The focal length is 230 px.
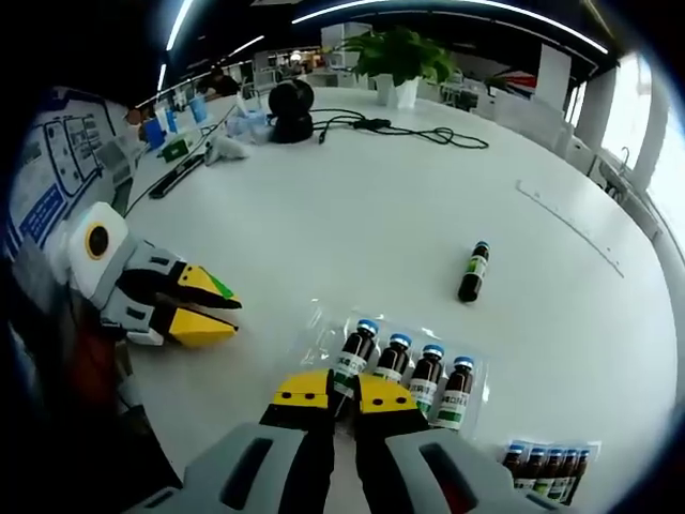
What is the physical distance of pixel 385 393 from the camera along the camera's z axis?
0.269 ft

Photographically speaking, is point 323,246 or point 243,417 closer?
point 243,417

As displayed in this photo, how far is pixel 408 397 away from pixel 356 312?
0.337ft

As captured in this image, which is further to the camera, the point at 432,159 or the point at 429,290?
the point at 432,159

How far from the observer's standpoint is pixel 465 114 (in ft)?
2.265

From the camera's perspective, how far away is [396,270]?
8.00 inches

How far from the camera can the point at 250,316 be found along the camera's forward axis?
174mm

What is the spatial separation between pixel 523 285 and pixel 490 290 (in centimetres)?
4.9

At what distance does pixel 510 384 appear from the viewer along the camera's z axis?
0.129 metres

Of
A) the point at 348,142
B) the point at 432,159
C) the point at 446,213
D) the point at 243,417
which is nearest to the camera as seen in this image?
the point at 243,417

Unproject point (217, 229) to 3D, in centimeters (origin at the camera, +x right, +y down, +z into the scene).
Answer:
(-16.9, -4.3, 24.6)

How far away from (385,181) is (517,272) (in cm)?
20.9

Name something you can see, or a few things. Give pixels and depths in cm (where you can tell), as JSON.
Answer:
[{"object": "clear plastic tray", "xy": [478, 382]}, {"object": "glossy white round table", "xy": [353, 214], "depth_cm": 25.4}]

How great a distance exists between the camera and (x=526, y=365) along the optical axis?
0.136 metres

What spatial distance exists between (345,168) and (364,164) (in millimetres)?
34

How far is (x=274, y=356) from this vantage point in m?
0.153

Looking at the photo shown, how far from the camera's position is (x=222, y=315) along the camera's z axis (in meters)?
0.174

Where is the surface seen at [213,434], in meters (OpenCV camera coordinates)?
(-0.103, 0.126, 0.108)
